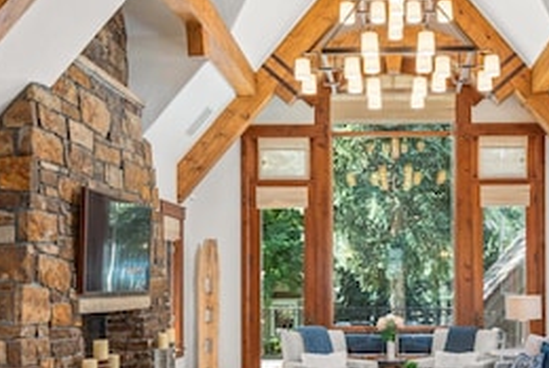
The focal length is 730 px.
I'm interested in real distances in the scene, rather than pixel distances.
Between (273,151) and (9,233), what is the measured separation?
4.87m

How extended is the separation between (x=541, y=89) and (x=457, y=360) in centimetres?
314

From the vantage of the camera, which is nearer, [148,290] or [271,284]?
[148,290]

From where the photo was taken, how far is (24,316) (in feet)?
15.5

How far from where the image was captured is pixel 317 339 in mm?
7937

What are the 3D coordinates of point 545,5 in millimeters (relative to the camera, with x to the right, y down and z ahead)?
(2516, -1653, 6696)

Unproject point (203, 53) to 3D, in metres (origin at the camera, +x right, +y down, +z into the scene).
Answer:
(-0.56, -1.06, 6.48)

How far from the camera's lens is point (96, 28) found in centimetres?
512

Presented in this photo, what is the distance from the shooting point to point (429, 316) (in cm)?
897

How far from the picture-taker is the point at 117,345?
674 centimetres

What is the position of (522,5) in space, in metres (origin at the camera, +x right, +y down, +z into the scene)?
(2.41, -1.73, 7.04)

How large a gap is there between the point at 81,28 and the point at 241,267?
471 centimetres

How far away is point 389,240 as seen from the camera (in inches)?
360

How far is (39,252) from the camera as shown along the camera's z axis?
492cm

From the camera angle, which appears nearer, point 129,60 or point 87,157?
point 87,157

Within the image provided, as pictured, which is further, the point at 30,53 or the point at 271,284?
the point at 271,284

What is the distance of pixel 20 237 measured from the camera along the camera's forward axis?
190 inches

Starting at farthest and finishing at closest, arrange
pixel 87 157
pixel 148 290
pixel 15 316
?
pixel 148 290 > pixel 87 157 > pixel 15 316

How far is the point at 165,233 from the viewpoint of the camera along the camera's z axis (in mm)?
8298

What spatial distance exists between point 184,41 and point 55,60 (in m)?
2.34

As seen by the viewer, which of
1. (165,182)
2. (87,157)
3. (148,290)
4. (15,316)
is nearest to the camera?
(15,316)

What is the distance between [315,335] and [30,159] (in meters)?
4.03

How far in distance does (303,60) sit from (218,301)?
4009 millimetres
